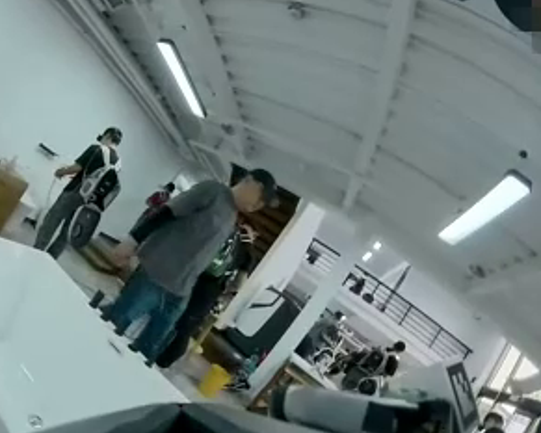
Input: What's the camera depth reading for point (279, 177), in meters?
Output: I'd estimate 3.93 m.
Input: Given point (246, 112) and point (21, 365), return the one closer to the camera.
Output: Pretty sure it's point (21, 365).
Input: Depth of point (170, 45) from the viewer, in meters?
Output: It's 2.32 m away.
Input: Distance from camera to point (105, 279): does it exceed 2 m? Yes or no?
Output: Yes.
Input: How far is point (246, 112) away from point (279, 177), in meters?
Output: Somewhere around 0.97 m.
